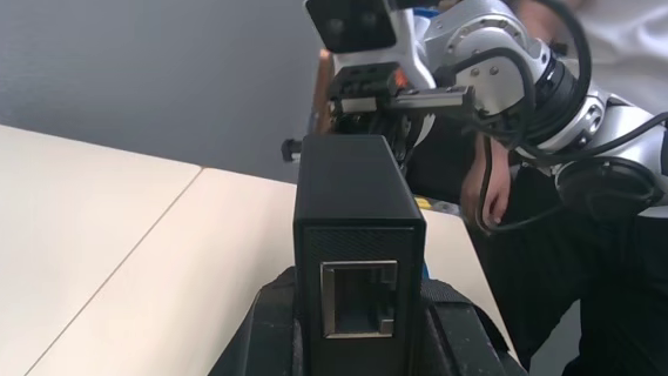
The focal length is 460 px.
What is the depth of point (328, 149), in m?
0.106
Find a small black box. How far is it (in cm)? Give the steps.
Position in the image: (359, 226)
Opposite edges: (298, 305), (417, 305)
Apparent size = 417 − 298 = 119 px
Physical size ≈ 2.0 cm
Depth = focal length × physical size ÷ apparent size = 460 × 2.0 ÷ 119 = 7.7 cm
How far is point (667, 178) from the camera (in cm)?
32.5
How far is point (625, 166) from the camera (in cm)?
32.5
